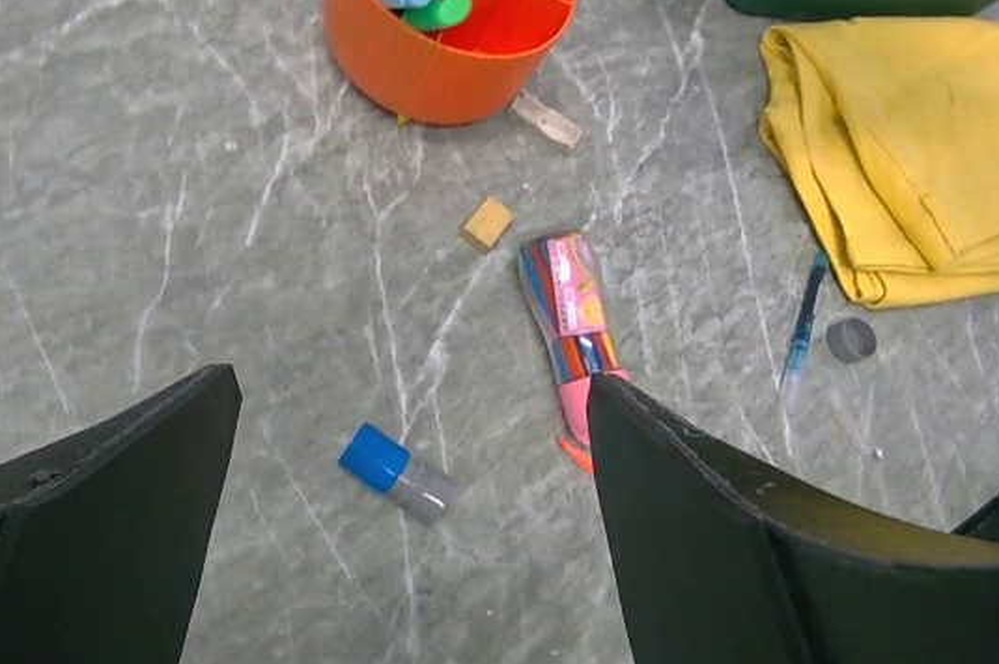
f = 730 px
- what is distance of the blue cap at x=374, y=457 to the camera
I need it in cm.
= 38.5
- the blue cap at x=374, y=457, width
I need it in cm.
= 3.1
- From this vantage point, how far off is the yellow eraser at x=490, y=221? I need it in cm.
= 47.7
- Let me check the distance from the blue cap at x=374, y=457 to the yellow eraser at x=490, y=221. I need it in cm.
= 17.6
